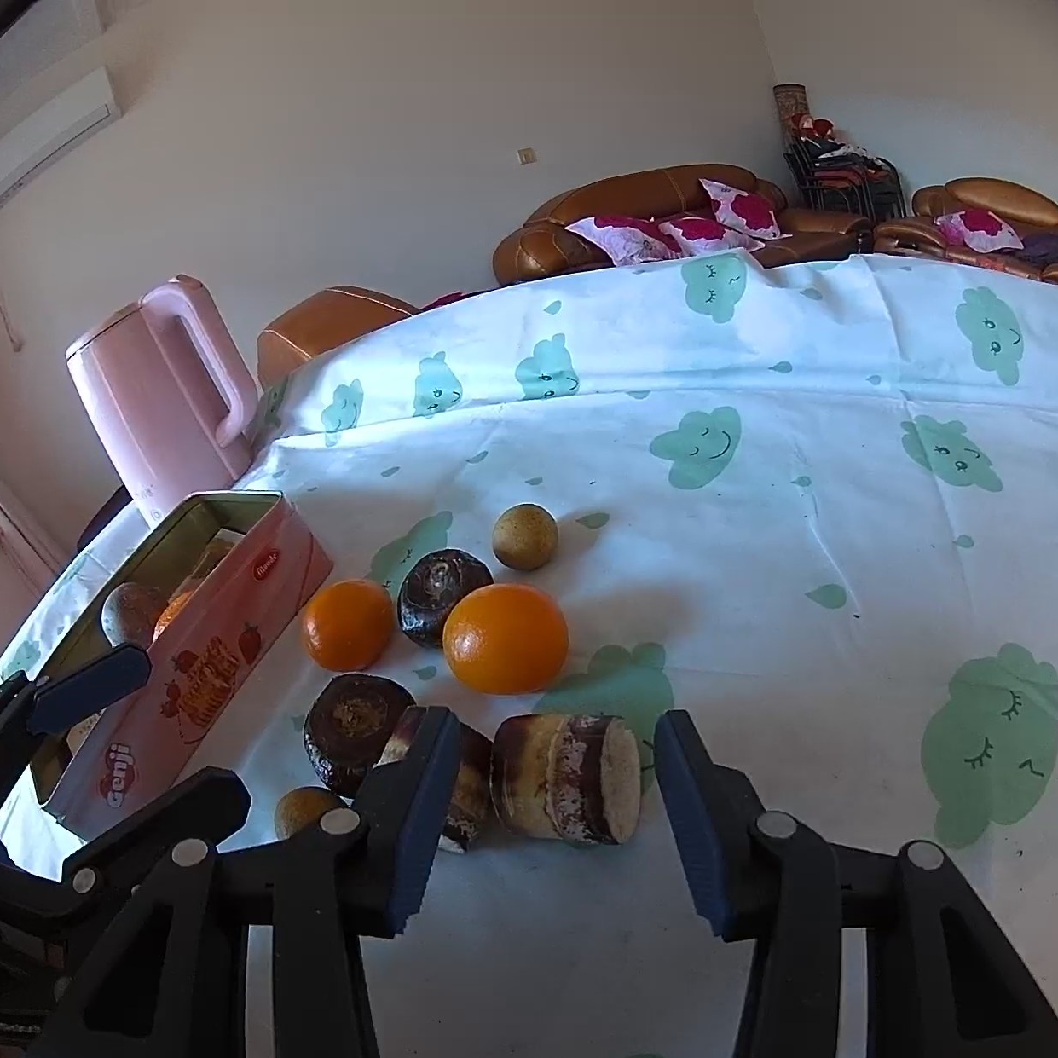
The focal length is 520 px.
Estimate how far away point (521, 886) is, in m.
0.12
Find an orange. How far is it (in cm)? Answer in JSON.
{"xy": [506, 640], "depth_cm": 15.1}
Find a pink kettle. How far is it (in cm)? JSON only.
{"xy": [161, 378], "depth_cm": 33.9}
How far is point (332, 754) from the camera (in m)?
0.14
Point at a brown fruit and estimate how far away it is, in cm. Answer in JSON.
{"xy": [350, 721], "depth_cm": 14.7}
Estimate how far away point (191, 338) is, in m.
0.35
